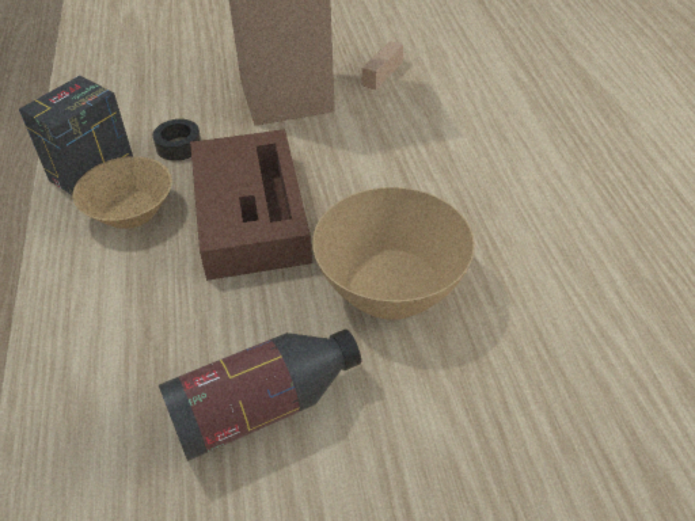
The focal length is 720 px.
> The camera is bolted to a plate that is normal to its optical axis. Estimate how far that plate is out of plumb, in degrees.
47°
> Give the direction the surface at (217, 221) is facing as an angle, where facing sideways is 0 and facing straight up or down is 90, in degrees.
90°
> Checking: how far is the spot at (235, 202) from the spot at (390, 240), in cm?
15 centimetres
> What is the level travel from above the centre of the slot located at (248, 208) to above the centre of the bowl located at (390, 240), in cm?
14 centimetres
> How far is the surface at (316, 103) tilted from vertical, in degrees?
0°
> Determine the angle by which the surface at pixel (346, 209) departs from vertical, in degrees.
18°
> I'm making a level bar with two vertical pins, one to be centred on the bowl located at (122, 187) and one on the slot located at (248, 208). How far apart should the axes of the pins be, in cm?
13 centimetres
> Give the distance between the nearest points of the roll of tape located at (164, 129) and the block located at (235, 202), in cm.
2 centimetres
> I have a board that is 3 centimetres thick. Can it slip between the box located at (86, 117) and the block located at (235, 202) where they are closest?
yes
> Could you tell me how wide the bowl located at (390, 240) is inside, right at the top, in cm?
13 centimetres
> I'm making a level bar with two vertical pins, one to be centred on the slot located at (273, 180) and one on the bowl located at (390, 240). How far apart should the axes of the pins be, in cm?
15 centimetres
